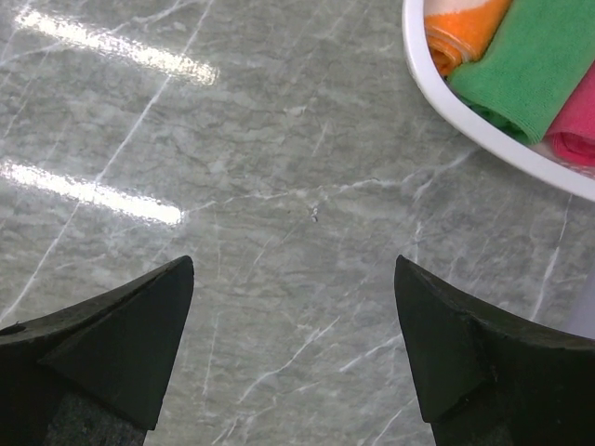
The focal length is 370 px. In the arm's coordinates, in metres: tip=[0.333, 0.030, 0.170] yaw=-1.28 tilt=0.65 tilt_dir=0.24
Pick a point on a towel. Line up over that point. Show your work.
Towel: pixel (540, 55)
Going straight down, the gripper lands at: (293, 200)
Offset right in the image ≈ 0.152 m
Offset up in the image ≈ 0.101 m
Image right, in the arm's axes = (cos(yaw), sin(yaw)) = (cos(-1.28), sin(-1.28)) = (0.287, -0.958)
Image up, in the arm's axes = (-sin(yaw), cos(yaw)) = (0.958, 0.287)
Move = offset right × image right + offset up × image up = 0.152 × (0.287, -0.958) + 0.101 × (0.958, 0.287) = (0.140, -0.117) m
New position = tip + move = (0.333, 0.030) + (0.140, -0.117) = (0.473, -0.087) m
Distance to move = √(0.140² + (-0.117)²) = 0.182 m
Lined up to begin with (within 0.02 m)? 0.182 ≥ 0.02, so no
